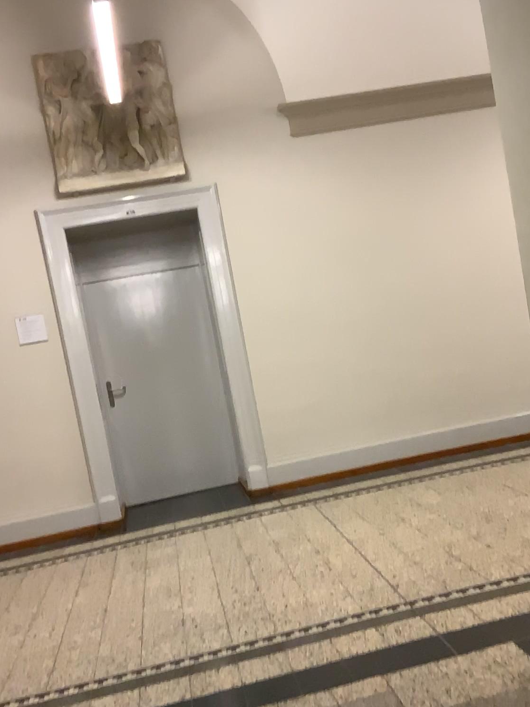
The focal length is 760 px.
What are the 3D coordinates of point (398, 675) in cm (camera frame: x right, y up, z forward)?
(48, -116, 272)

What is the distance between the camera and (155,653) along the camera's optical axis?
10.8 ft

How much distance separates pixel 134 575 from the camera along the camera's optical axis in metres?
4.49

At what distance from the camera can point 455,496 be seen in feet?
16.3

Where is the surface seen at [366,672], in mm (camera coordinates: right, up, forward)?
(375, -1178, 2794)

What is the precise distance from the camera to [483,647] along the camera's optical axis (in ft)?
9.25

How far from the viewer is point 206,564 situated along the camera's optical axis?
4434mm

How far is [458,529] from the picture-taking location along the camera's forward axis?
4260 millimetres

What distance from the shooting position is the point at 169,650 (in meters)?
3.31

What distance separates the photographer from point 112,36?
413 centimetres

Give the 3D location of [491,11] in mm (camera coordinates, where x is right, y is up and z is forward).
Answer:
(765, 1155, 2579)

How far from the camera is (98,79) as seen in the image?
432cm
